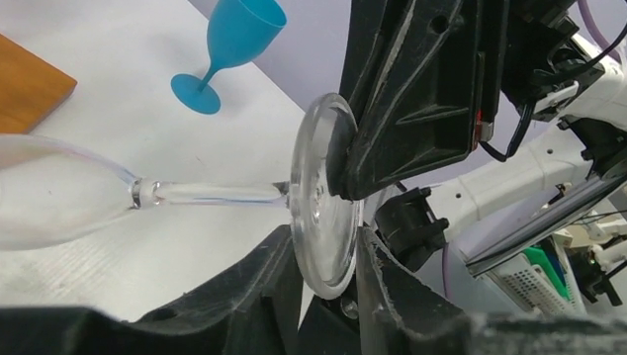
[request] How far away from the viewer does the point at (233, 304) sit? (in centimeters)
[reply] It's about 8 centimeters away.
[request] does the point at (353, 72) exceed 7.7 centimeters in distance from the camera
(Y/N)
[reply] Y.
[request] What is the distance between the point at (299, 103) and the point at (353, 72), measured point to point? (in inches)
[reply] Just about 27 inches.
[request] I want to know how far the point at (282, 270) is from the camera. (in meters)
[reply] Close to 0.11 meters.
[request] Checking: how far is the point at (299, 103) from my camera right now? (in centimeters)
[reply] I'd say 86 centimeters.
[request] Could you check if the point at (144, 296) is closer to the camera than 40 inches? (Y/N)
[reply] Y.
